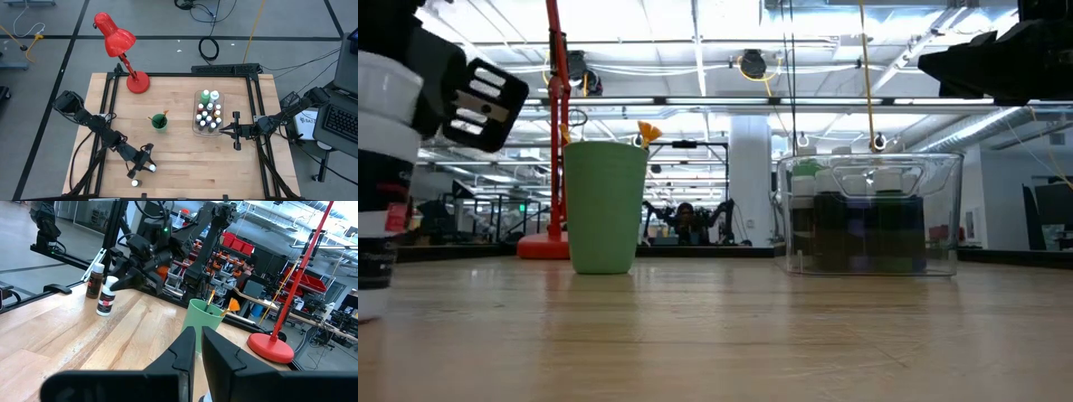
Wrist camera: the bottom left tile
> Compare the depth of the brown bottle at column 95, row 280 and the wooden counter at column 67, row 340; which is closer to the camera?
the wooden counter
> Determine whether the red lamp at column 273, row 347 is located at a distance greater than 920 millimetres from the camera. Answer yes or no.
no
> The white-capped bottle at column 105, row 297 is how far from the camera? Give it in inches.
17 inches
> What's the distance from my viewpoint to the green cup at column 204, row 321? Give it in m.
0.39 metres
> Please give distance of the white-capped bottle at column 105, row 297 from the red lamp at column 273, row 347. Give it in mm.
526 millimetres
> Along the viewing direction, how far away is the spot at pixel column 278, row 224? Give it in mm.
4365 millimetres
